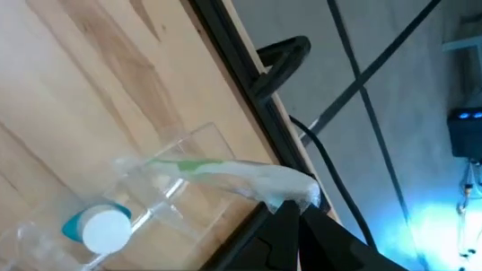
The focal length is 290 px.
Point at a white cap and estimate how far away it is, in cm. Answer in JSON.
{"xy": [104, 227], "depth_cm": 14.8}
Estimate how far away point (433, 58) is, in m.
2.555
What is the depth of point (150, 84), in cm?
24.8
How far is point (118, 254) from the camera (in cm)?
24.1
